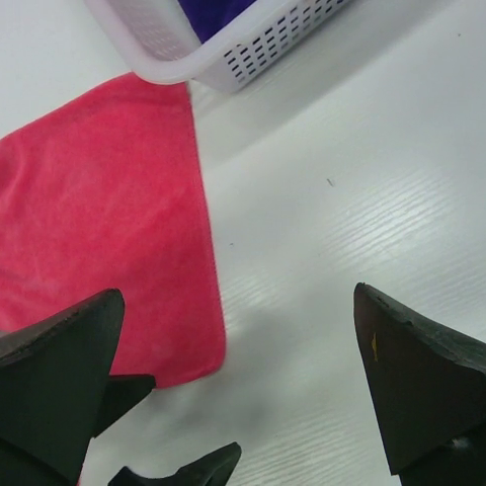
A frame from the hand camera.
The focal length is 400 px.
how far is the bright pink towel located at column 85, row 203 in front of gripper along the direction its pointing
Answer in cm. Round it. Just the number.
18
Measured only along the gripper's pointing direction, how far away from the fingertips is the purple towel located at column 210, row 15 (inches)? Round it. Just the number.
11
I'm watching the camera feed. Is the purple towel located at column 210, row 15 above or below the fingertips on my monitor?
Above.
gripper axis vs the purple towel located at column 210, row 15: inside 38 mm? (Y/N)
Y.
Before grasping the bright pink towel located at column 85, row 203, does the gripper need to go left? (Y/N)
Y.
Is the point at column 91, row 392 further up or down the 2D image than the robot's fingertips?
Down.
